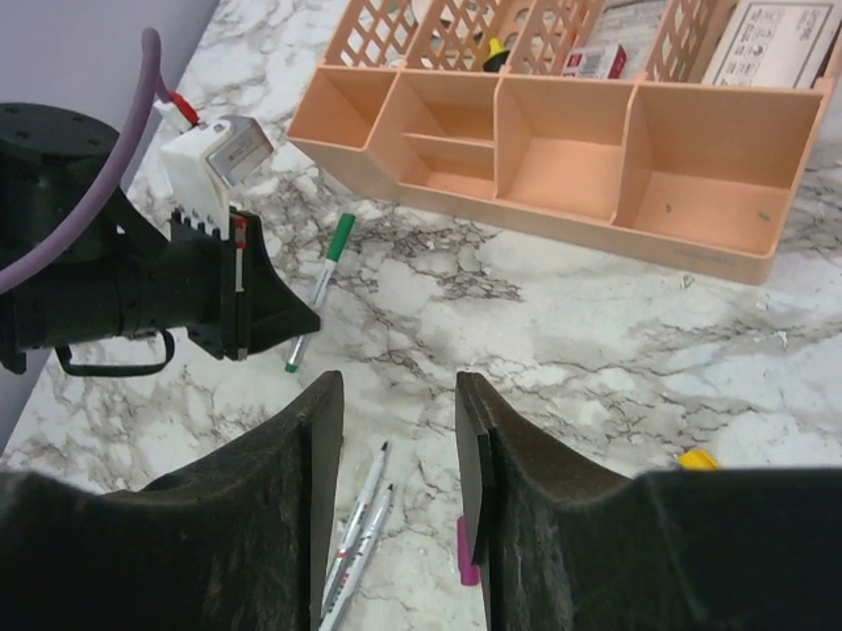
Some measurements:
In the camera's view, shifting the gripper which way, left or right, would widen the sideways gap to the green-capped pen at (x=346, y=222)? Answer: Right
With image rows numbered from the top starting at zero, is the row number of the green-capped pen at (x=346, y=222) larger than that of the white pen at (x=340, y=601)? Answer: No
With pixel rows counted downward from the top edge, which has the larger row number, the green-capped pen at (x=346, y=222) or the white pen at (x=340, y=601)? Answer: The white pen
